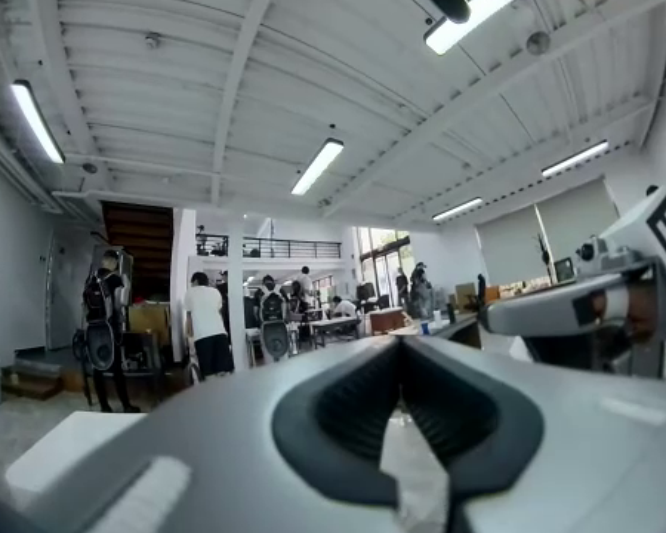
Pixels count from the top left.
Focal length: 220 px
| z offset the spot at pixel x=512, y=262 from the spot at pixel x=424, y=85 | 241 cm. |
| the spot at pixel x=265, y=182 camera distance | 326 cm. |
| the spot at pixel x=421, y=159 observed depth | 268 cm. |
